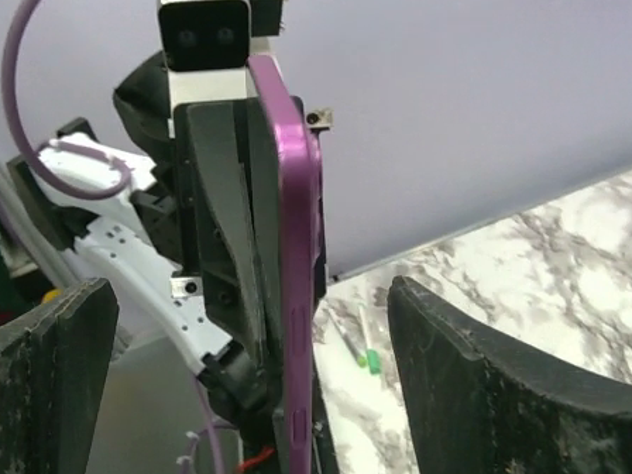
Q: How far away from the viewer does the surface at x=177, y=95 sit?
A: The camera is 26.3 cm from the surface at x=177, y=95.
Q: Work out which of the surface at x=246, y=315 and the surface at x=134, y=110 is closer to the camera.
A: The surface at x=246, y=315, it seems.
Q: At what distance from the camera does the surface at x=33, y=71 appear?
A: Looks like 66.5 cm.
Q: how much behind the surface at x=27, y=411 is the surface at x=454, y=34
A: 65.3 cm farther.
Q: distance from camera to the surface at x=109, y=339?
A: 13.9 cm or so.
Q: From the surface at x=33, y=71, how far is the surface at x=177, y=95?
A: Just about 51.5 cm.
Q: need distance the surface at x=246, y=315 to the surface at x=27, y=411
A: My estimate is 13.0 cm.
